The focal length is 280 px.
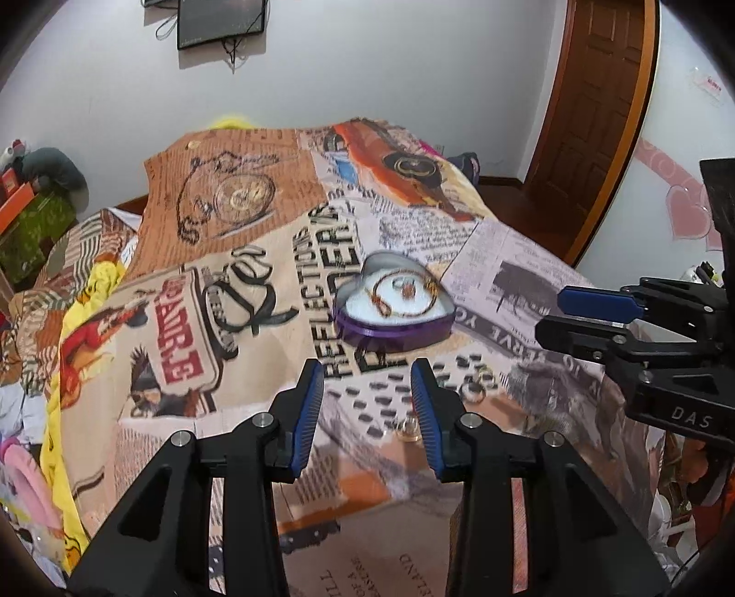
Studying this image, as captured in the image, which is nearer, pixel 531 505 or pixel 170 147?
pixel 531 505

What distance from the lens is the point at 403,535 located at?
11.2 cm

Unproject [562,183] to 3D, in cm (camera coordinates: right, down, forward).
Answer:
(136.1, -79.2, 152.1)

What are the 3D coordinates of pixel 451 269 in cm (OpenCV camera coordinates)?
(9.4, -2.9, 30.7)

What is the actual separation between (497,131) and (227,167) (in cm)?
183.3

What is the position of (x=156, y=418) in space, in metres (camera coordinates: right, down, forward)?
(-0.166, 0.096, 0.160)

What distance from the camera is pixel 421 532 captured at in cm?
11.1

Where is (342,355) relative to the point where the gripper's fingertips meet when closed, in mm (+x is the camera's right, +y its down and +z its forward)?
(-21, 12, 87)

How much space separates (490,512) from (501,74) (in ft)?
6.715

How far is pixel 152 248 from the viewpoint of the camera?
41.8 cm

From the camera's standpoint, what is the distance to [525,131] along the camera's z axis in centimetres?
162.3

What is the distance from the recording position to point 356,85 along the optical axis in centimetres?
112.9

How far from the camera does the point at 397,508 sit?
0.417 ft

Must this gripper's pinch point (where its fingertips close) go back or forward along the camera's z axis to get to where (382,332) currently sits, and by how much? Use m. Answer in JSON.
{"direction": "forward", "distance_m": 0.081}

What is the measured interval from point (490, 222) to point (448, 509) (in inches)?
15.11

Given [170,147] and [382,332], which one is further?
[170,147]

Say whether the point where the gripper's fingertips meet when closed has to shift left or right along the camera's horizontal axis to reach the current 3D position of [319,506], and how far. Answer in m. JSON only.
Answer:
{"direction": "left", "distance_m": 0.028}

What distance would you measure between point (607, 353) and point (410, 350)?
157mm

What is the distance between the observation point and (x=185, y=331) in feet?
0.733

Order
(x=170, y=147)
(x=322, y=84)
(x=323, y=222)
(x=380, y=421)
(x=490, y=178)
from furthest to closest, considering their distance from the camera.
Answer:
(x=490, y=178), (x=322, y=84), (x=170, y=147), (x=323, y=222), (x=380, y=421)

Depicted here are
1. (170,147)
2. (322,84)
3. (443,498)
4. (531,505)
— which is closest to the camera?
(531,505)

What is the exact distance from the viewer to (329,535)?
0.370 ft

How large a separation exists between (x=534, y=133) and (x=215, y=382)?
7.756 feet

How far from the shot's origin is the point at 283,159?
53.8cm

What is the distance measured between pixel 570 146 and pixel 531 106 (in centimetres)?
42.1

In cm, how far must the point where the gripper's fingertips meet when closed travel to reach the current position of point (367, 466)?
7.2

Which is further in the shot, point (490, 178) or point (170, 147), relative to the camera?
point (490, 178)
